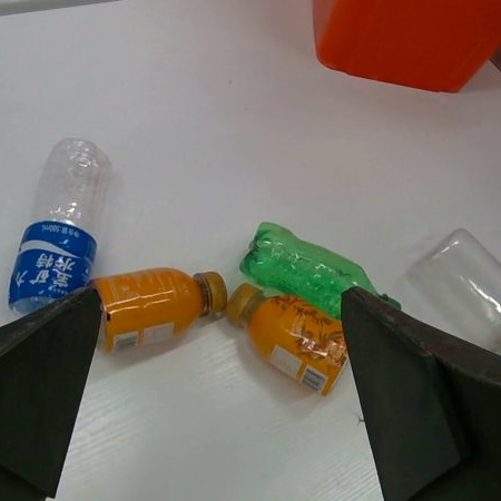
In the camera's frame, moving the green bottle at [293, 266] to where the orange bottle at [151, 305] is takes 0.120 m left, 0.028 m down and 0.062 m back.
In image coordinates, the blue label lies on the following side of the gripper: left.
